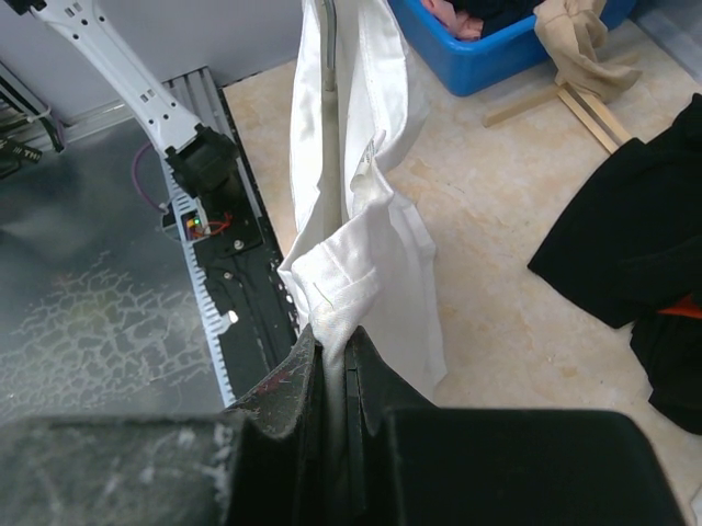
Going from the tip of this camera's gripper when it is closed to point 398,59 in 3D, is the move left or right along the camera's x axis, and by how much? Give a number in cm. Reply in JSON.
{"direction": "right", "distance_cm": 2.6}

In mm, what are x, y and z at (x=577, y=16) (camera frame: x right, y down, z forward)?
(297, -327, 556)

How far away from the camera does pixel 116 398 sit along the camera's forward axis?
0.568m

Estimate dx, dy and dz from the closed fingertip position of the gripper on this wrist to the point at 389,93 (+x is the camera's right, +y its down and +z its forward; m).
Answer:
(0.021, -0.098, 0.043)

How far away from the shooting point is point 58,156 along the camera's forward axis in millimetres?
762

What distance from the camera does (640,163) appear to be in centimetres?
57.0

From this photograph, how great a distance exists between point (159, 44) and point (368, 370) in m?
0.850

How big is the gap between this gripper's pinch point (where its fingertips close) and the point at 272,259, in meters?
0.496

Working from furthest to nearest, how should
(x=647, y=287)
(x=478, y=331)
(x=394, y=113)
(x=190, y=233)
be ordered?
1. (x=190, y=233)
2. (x=478, y=331)
3. (x=647, y=287)
4. (x=394, y=113)

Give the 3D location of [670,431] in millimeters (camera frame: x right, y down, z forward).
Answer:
(365, 188, 485)

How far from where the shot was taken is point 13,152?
0.742 meters

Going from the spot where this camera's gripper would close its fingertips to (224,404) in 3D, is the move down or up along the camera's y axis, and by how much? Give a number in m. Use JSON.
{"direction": "down", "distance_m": 0.158}

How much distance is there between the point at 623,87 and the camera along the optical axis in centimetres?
61.9

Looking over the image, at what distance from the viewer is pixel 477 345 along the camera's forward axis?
1.802ft

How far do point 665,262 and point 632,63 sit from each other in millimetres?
464

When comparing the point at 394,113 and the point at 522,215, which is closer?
the point at 394,113

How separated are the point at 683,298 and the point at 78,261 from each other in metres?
0.826

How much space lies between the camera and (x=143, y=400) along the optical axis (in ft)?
1.850

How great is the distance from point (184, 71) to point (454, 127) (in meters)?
0.520

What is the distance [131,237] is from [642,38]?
90.6 centimetres

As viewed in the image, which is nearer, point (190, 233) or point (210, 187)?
point (210, 187)

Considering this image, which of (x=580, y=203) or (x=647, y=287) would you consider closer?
(x=647, y=287)

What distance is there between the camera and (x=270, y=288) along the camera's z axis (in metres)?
0.613

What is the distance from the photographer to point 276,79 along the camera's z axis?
780 millimetres

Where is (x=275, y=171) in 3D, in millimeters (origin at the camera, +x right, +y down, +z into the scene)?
(-122, -155, 698)

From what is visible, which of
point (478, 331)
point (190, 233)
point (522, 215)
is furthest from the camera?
point (190, 233)

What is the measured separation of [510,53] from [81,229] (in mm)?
728
